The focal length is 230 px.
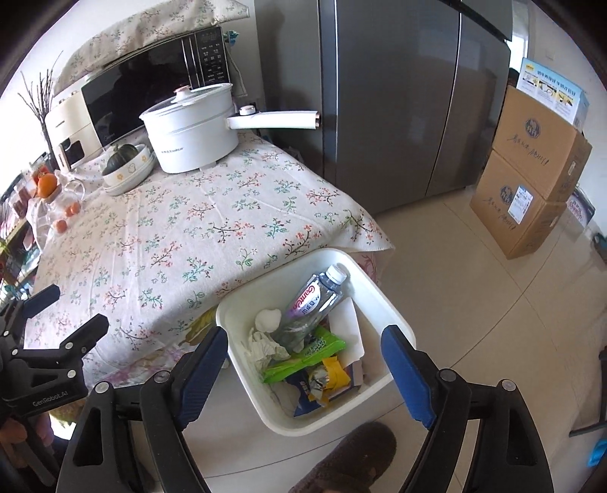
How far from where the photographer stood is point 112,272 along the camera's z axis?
1.010 feet

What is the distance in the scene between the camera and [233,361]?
0.893 feet

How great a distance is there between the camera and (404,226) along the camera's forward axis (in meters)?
0.760

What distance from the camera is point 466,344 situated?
0.505 metres

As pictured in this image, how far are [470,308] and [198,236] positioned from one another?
72.2cm

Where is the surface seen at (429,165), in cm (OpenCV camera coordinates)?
(42.3, -34.6, 65.9)

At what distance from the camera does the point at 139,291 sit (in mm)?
281

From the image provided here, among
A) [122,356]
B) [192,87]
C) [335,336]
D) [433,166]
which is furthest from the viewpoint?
[433,166]

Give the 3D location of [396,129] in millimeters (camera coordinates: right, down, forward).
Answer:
(242, -363, 507)

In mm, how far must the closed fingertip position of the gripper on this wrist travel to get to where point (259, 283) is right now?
218

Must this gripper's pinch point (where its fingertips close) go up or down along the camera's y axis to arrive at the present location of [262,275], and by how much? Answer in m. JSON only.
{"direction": "up", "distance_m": 0.024}

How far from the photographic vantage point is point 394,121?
1.589 feet

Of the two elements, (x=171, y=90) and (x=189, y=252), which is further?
(x=171, y=90)

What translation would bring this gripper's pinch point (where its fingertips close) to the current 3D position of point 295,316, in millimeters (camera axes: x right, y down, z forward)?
(-16, 44, 248)

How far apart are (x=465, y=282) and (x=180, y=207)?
0.803 m

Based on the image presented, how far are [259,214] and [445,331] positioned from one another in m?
0.551

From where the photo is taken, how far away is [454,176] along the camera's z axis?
77.2cm

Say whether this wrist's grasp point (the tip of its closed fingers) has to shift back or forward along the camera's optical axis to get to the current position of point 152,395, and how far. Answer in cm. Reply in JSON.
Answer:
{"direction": "back", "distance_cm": 7.1}

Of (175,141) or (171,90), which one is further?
(171,90)

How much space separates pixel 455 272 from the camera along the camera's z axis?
0.641 meters

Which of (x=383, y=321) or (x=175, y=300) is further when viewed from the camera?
(x=383, y=321)

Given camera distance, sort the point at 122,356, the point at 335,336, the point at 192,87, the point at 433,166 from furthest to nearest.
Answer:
the point at 433,166 > the point at 192,87 > the point at 335,336 > the point at 122,356

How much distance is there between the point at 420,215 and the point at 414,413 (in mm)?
864

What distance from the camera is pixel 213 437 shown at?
1.339 feet

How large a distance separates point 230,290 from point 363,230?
0.225 metres

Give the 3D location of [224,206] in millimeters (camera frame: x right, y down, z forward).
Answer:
(-141, -105, 381)

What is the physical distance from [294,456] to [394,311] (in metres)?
0.394
